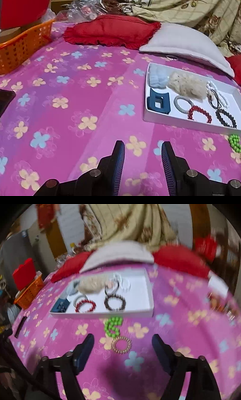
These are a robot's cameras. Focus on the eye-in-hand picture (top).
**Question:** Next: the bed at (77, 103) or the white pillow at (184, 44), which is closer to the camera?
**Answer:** bed

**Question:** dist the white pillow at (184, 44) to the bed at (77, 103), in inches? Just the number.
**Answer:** 18.2

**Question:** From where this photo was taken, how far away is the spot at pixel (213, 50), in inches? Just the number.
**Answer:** 20.4

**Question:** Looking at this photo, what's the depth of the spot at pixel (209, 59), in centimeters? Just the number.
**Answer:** 50.5

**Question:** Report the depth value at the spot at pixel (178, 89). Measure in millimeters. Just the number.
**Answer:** 381

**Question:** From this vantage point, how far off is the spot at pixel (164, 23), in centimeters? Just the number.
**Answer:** 65.0

